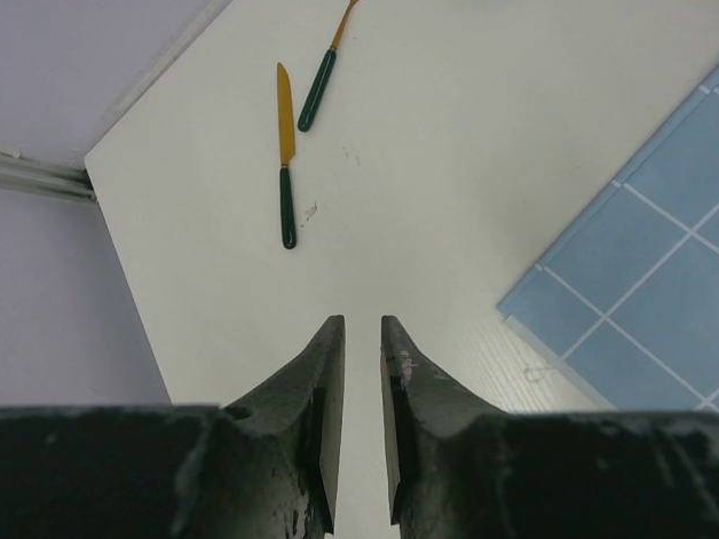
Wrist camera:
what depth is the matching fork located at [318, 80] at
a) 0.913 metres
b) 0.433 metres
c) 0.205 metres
b)
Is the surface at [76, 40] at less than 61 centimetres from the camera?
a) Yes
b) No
a)
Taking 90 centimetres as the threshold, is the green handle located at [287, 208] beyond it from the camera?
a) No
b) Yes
a)
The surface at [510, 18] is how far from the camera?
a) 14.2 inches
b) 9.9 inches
a)
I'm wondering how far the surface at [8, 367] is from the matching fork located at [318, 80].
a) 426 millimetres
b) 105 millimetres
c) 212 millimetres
a)
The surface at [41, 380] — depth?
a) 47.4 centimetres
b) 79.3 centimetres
a)
